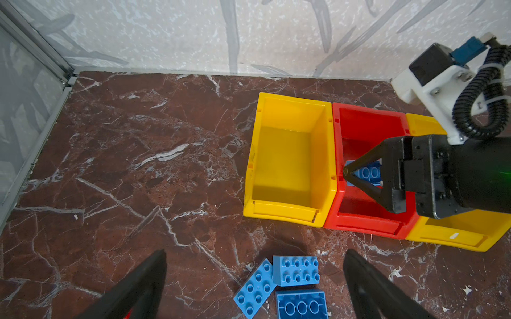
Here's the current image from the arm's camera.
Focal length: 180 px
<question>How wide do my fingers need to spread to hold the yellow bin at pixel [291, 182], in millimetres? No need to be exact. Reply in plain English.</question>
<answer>Approximately 120 mm.</answer>
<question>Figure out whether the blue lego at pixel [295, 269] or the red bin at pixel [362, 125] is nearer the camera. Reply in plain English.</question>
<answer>Should be the blue lego.</answer>
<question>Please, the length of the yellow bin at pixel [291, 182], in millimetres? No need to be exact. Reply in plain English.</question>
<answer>Around 182 mm, longest side.</answer>
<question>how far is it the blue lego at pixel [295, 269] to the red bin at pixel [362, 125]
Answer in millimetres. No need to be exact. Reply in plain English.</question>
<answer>approx 251 mm</answer>
